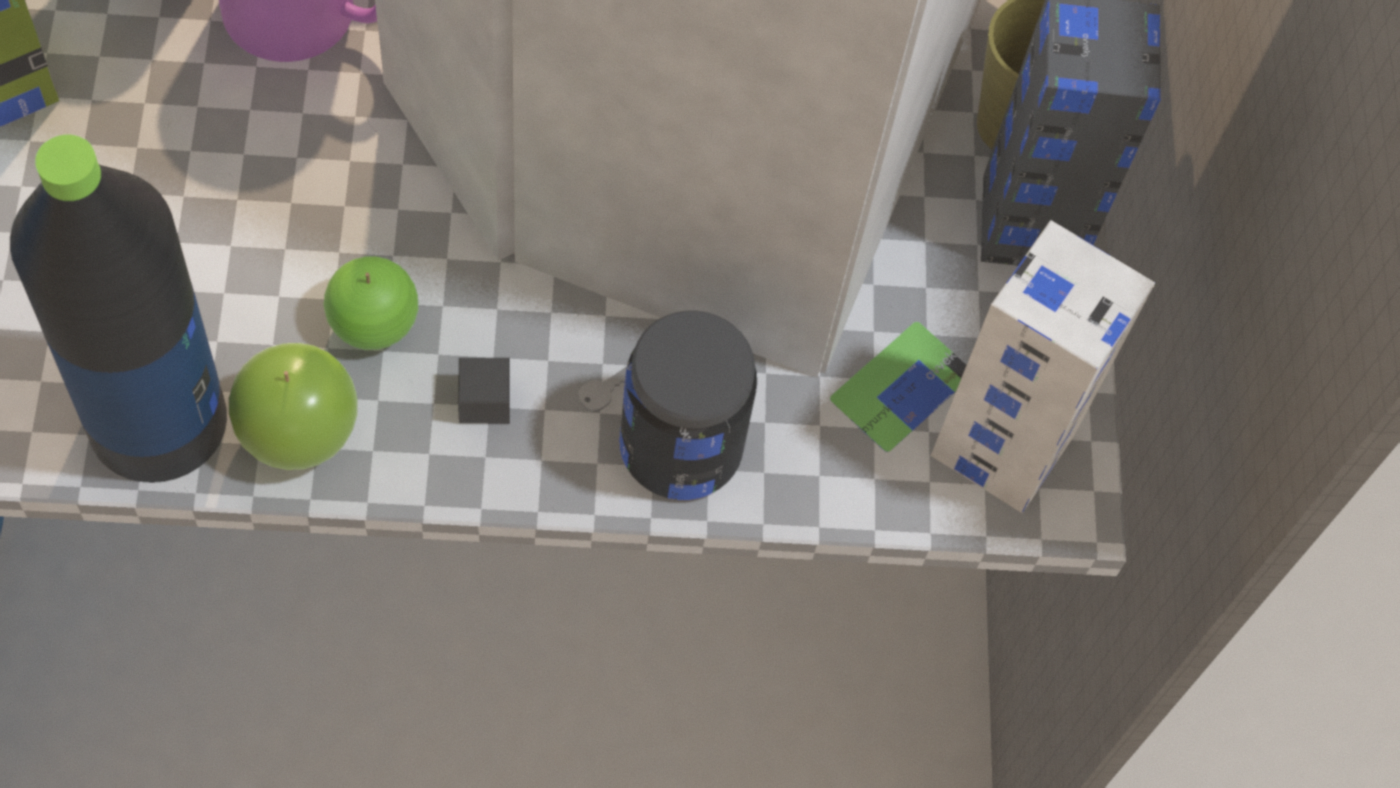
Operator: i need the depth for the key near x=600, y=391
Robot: 143 cm
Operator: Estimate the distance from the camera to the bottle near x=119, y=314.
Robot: 119 cm
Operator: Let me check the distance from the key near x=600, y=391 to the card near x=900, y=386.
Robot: 20 cm
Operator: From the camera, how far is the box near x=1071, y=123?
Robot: 134 cm
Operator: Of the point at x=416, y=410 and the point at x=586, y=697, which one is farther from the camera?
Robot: The point at x=586, y=697
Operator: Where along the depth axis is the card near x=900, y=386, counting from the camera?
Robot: 145 cm
